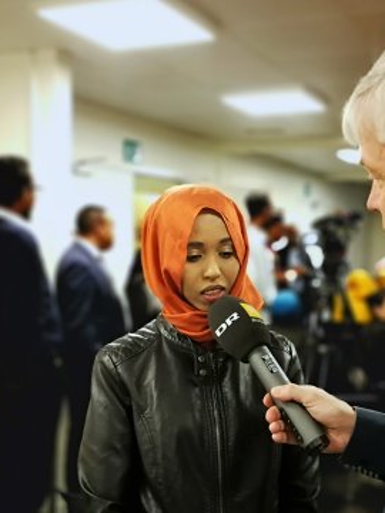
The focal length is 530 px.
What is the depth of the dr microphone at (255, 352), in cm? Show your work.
Edge pixels: (214, 301), (327, 442)
Real size parallel to the image plane ≈ 28.4 cm
Apparent size = √((327 - 214)² + (442 - 301)²) = 181 px
Depth = focal length · real size / apparent size = 530 · 28.4 / 181 = 83.2 cm
